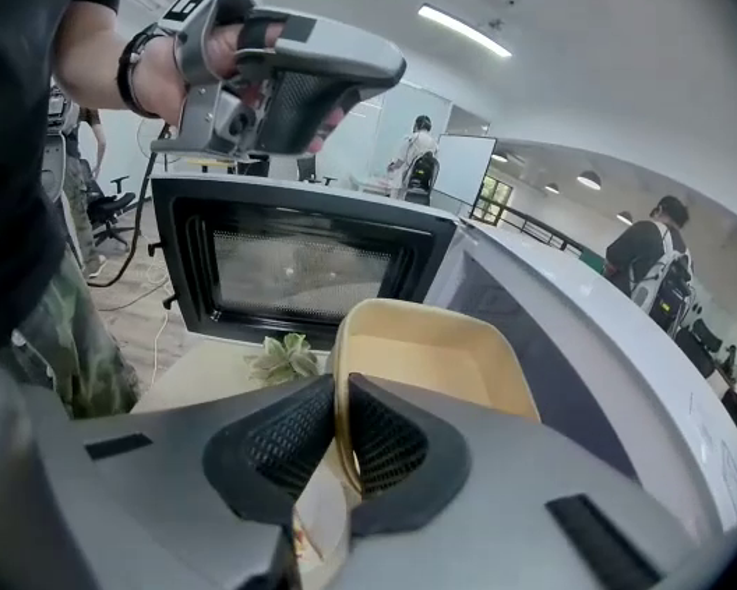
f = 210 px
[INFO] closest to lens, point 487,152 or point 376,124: Point 487,152.
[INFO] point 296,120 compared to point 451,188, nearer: Point 296,120.
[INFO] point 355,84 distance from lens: 112 mm.
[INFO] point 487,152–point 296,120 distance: 3048 mm.
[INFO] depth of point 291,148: 156 mm.
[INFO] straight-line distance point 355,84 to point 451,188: 3392 mm.
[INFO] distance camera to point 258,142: 152 mm.
